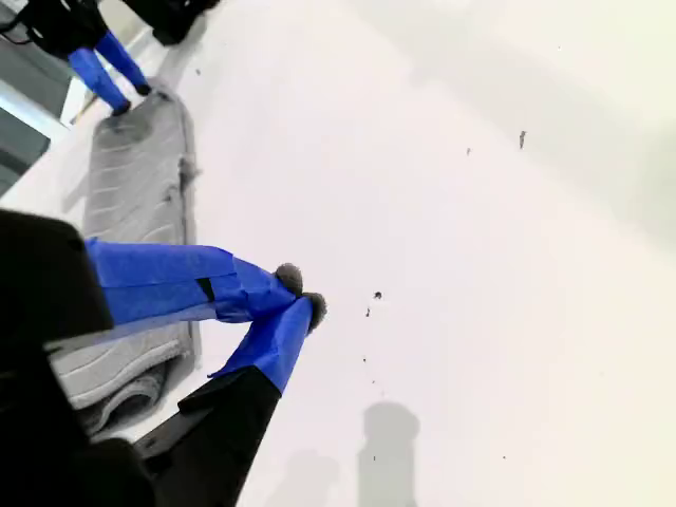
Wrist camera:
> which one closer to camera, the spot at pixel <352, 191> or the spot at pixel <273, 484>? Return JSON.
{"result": "spot at pixel <273, 484>"}
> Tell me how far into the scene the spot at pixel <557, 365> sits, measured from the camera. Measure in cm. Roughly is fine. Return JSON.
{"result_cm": 14}
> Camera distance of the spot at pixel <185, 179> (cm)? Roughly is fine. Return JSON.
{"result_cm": 34}
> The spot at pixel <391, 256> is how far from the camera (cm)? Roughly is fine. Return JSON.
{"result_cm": 20}
